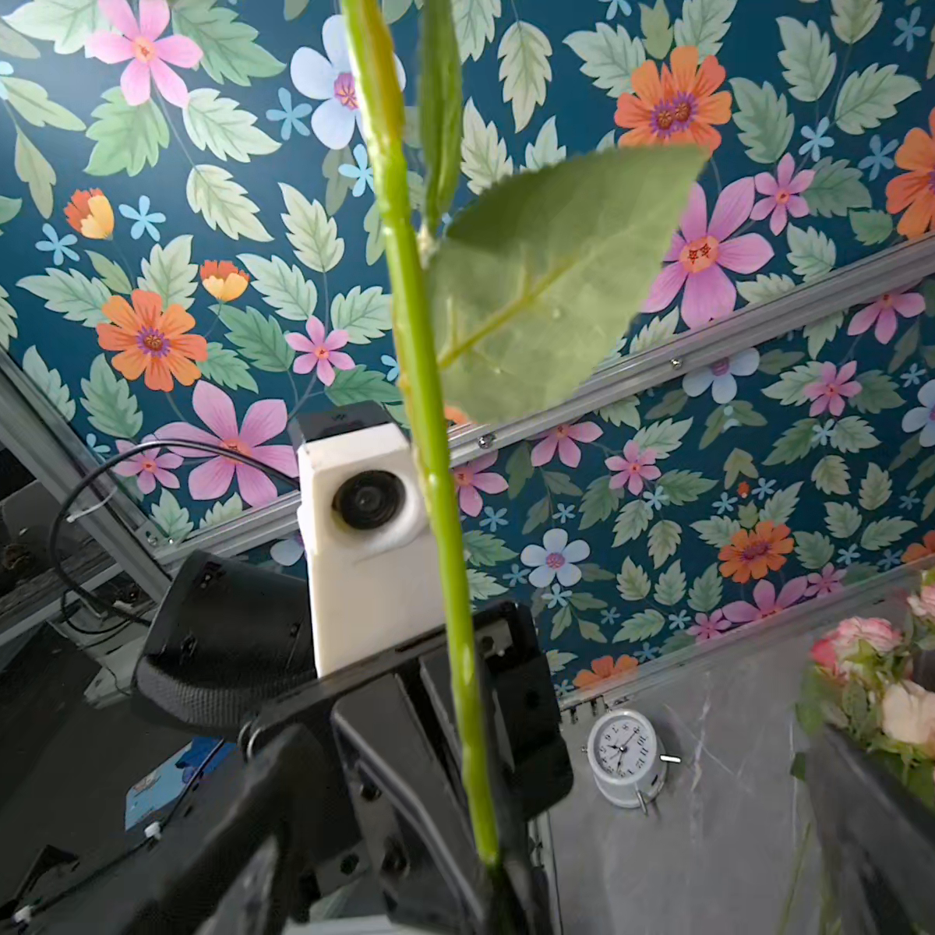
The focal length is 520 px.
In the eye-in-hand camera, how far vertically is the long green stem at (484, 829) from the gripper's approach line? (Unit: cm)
down 3.2 centimetres
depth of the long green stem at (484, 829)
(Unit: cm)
11.5 centimetres
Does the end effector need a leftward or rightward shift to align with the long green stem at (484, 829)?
left
